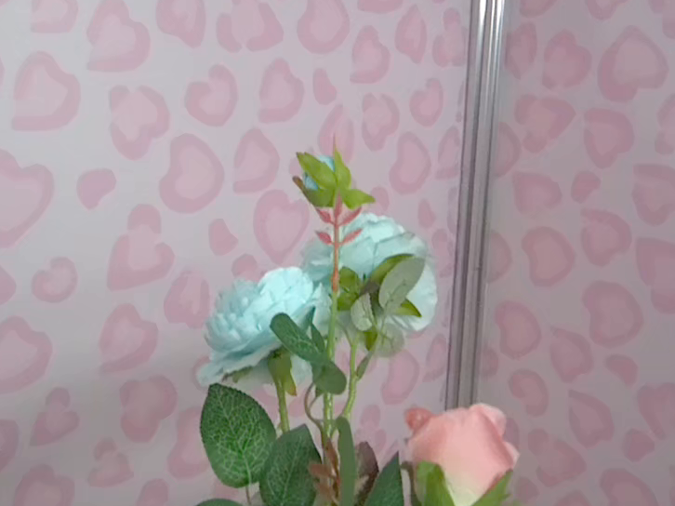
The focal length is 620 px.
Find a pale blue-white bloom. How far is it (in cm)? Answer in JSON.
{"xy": [241, 339], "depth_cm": 29.5}
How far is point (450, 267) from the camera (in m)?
0.84
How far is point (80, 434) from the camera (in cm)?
58.5
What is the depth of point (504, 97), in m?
0.80
